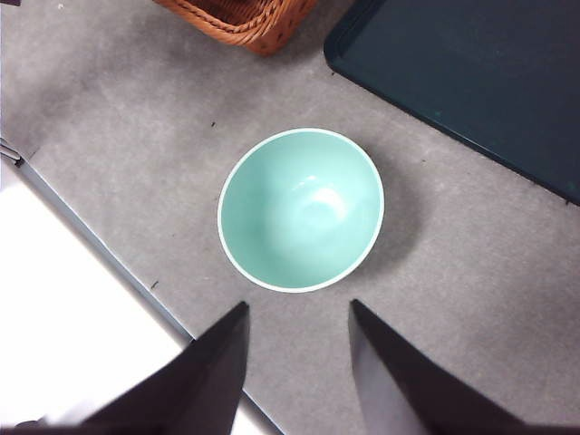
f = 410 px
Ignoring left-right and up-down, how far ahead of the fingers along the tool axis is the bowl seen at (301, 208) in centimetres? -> ~22 cm
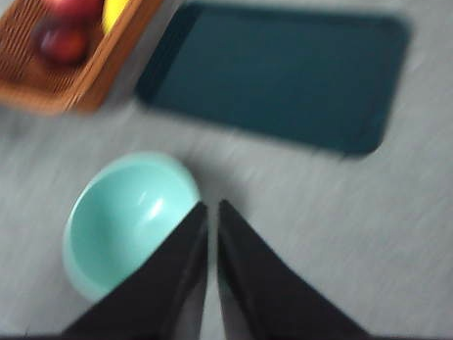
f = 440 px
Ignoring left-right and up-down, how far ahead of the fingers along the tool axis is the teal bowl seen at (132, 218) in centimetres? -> ~25 cm
